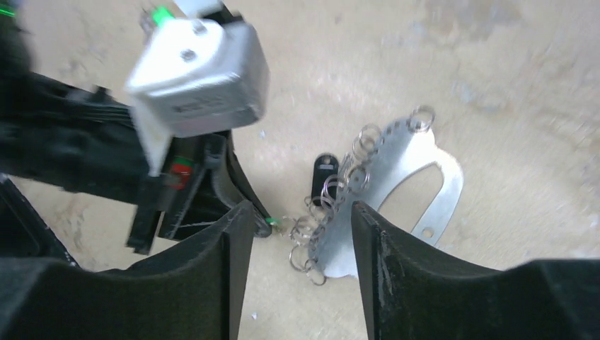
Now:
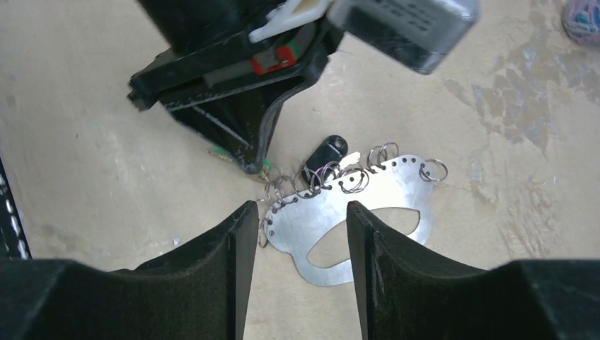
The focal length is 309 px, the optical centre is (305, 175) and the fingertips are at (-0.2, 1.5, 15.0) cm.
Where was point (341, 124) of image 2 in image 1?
[319, 143]
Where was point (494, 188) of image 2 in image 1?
[496, 91]
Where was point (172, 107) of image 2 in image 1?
[169, 235]
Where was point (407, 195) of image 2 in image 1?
[413, 157]
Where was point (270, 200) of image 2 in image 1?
[302, 244]
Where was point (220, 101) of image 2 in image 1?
[194, 210]
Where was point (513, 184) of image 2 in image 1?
[514, 74]
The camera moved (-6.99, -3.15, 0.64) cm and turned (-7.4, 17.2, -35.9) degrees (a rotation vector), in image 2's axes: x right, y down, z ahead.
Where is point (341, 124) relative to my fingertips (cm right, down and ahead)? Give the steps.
In image 1: (319, 143)
Lens distortion: small
Without the rotation = (319, 143) rotated by (7.4, -17.2, 35.9) degrees = (260, 89)
Shift in x = 260 - 341 = -81 px
Pixels from centre = 260 - 305 = -45 px
Depth = (focal length * move right - pixels from centre * move ahead) / shift = (309 * (-6.99) - (-45) * 0.64) / (-81) = (-2159.91 - (-28.8)) / (-81) = -2131.11 / (-81) = 26.3 cm
Right of the camera = (x - centre x) * depth / focal length = (341 - 305) * 26.3 / 309 = 3.1 cm
Down from the camera = (y - centre y) * depth / focal length = (124 - 175) * 26.3 / 309 = -4.3 cm
Offset = (right, down, depth) - fingertips = (3.1, -4.3, 26.3) - (-0.2, 1.5, 15.0) = (3.3, -5.8, 11.3) cm
Between the fingers? no
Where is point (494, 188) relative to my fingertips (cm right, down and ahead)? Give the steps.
In image 1: (496, 91)
Lens distortion: small
Without the rotation = (496, 91) rotated by (7.4, -17.2, 35.9) degrees = (414, 152)
Shift in x = 414 - 494 = -80 px
Pixels from centre = 414 - 305 = 109 px
Depth = (focal length * move right - pixels from centre * move ahead) / shift = (309 * (-6.99) - 109 * 0.64) / (-80) = (-2159.91 - 69.76) / (-80) = -2229.67 / (-80) = 27.9 cm
Right of the camera ≈ 17.3 cm
Down from the camera ≈ 1.2 cm
Offset = (right, down, depth) - fingertips = (17.3, 1.2, 27.9) - (-0.2, 1.5, 15.0) = (17.5, -0.3, 12.9) cm
Between the fingers? no
